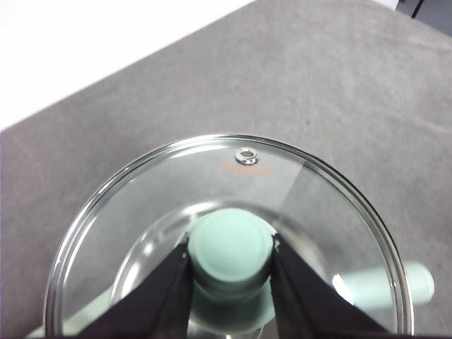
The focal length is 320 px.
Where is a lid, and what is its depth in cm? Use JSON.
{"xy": [277, 186], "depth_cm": 17.6}
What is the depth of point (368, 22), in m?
0.64
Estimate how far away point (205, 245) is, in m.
0.11
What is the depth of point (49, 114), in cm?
48.0
